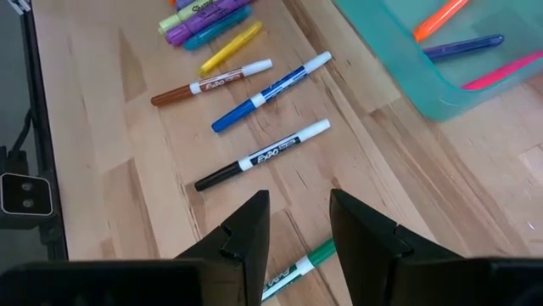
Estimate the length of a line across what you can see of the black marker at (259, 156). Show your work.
Actual span: about 13.6 cm
Opposite edges: (195, 188), (329, 123)
Apparent span = sqrt((329 - 195)^2 + (188 - 123)^2) = 149 px
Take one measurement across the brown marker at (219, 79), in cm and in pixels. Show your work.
Actual span: about 13.6 cm
Opposite edges: (151, 103), (272, 62)
Apparent span = sqrt((272 - 151)^2 + (103 - 62)^2) = 128 px
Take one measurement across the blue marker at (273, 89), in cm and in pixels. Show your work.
Actual span: about 13.6 cm
Opposite edges: (213, 129), (329, 53)
Apparent span = sqrt((329 - 213)^2 + (129 - 53)^2) = 139 px
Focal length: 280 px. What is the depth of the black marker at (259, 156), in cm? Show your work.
Depth = focal length * actual span / apparent span = 280 * 13.6 / 149 = 25.6 cm
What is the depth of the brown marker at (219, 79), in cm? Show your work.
Depth = focal length * actual span / apparent span = 280 * 13.6 / 128 = 29.8 cm
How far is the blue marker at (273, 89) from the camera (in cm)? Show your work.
Depth = focal length * actual span / apparent span = 280 * 13.6 / 139 = 27.4 cm
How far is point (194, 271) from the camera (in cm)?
3.5
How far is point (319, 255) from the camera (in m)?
0.22
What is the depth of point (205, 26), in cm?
31.0
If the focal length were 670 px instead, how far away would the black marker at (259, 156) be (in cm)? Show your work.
Depth = focal length * actual span / apparent span = 670 * 13.6 / 149 = 61.2 cm
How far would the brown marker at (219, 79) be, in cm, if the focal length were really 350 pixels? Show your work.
Depth = focal length * actual span / apparent span = 350 * 13.6 / 128 = 37.2 cm
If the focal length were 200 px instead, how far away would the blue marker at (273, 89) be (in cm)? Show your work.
Depth = focal length * actual span / apparent span = 200 * 13.6 / 139 = 19.6 cm
